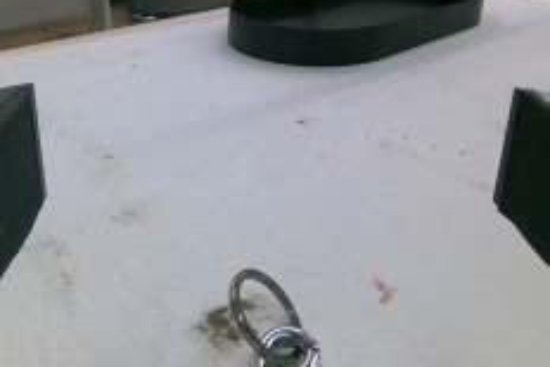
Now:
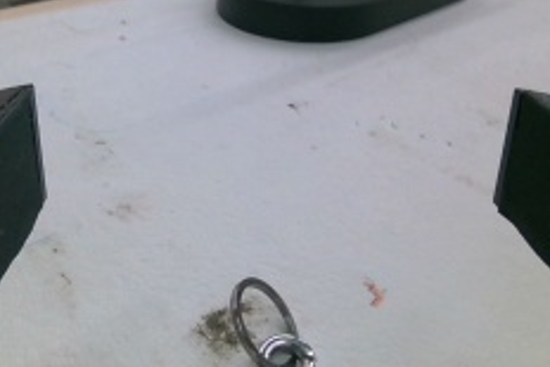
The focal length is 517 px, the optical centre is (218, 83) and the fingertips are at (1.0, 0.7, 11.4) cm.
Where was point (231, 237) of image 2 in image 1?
[235, 240]
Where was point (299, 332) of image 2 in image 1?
[304, 327]
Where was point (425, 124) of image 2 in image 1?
[437, 136]
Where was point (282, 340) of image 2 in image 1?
[285, 333]
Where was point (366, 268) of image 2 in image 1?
[375, 268]
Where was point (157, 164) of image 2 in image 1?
[163, 175]
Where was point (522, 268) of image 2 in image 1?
[537, 267]
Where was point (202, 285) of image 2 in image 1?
[204, 284]
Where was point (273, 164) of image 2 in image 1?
[280, 173]
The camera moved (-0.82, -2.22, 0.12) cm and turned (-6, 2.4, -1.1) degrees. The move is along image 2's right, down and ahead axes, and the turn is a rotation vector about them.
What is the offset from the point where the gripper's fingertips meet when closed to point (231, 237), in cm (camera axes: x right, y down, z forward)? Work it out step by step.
In image 1: (235, 240)
Lens distortion: small
Corrected for the turn = (235, 240) rotated by (6, -2.4, 1.1) degrees = (211, 183)
Shift in y = 183 - 237 = -54 px
Pixels from centre = 183 - 83 = 100 px
Depth = (focal length * move down - pixels from centre * move ahead) / shift = (517 * (-2.22) - 100 * 0.12) / (-54) = (-1147.74 - 12) / (-54) = -1159.74 / (-54) = 21.5 cm
Right of the camera = (x - centre x) * depth / focal length = (231 - 218) * 21.5 / 517 = 0.5 cm
Down from the camera = (y - centre y) * depth / focal length = (237 - 83) * 21.5 / 517 = 6.4 cm
From the fingertips = (right, down, depth) - fingertips = (0.5, 6.4, 21.5) - (1.0, 0.7, 11.4) = (-0.5, 5.7, 10.1) cm
Would the fingertips close on that exact spot? no
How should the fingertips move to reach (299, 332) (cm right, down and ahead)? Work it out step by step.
In image 1: (304, 327)
Lens distortion: small
Corrected for the turn = (304, 327) rotated by (6, -2.4, 1.1) degrees = (275, 264)
Shift in y = 264 - 332 = -68 px
Pixels from centre = 264 - 83 = 181 px
Depth = (focal length * move down - pixels from centre * move ahead) / shift = (517 * (-2.22) - 181 * 0.12) / (-68) = (-1147.74 - 21.72) / (-68) = -1169.46 / (-68) = 17.2 cm
Right of the camera = (x - centre x) * depth / focal length = (299 - 218) * 17.2 / 517 = 2.7 cm
Down from the camera = (y - centre y) * depth / focal length = (332 - 83) * 17.2 / 517 = 8.3 cm
From the fingertips = (right, down, depth) - fingertips = (2.7, 8.3, 17.2) - (1.0, 0.7, 11.4) = (1.7, 7.6, 5.8) cm
Would the fingertips close on that exact spot? no
